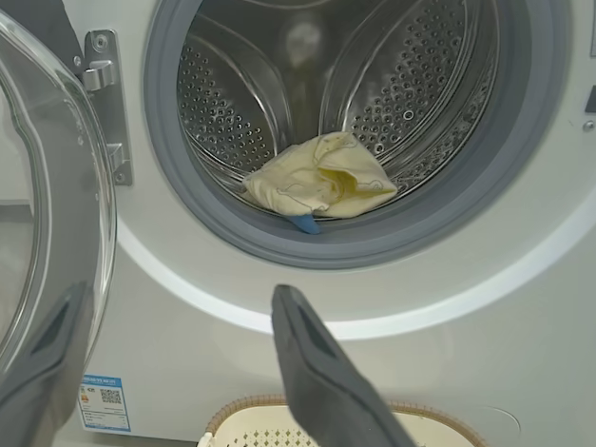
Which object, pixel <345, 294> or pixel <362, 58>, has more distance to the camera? pixel <362, 58>
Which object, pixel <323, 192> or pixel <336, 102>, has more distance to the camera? pixel <336, 102>
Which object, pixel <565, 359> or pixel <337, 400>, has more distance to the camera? pixel <565, 359>
